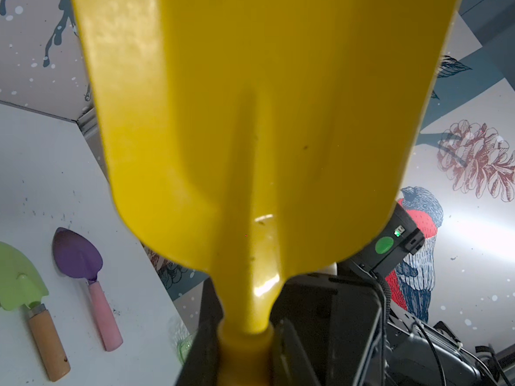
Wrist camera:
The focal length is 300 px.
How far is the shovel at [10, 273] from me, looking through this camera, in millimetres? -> 388 millimetres
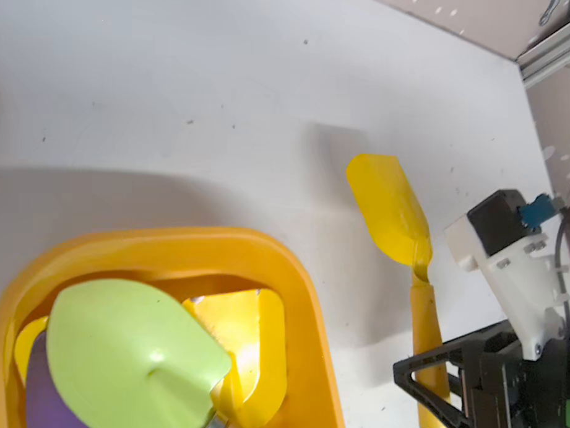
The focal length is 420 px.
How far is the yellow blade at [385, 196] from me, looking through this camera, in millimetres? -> 305 millimetres
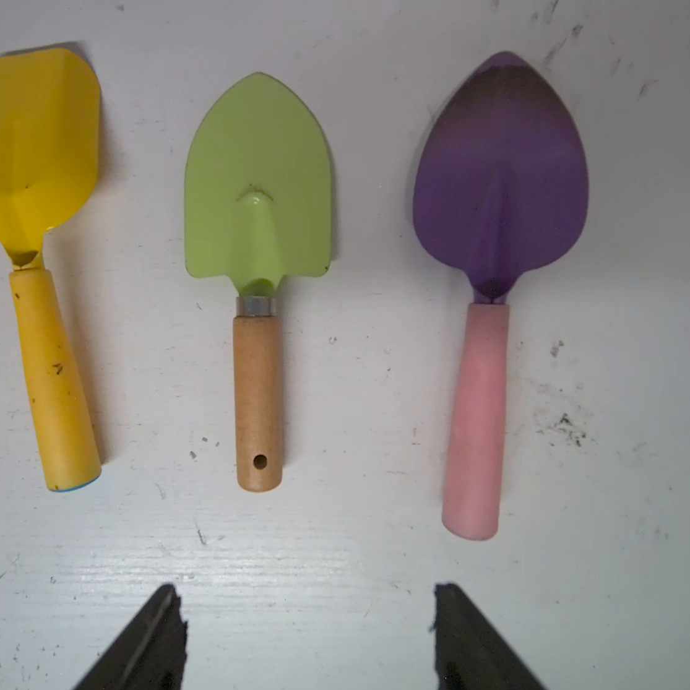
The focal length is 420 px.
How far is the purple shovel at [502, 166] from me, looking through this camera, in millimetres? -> 183 millimetres
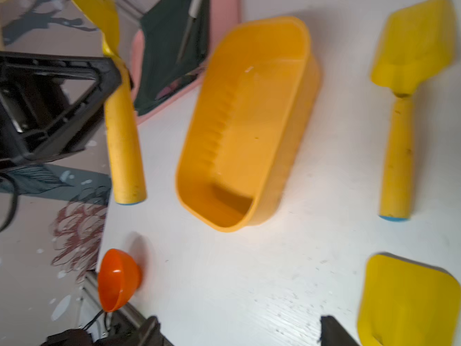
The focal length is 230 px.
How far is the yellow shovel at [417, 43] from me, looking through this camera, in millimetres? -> 214 millimetres
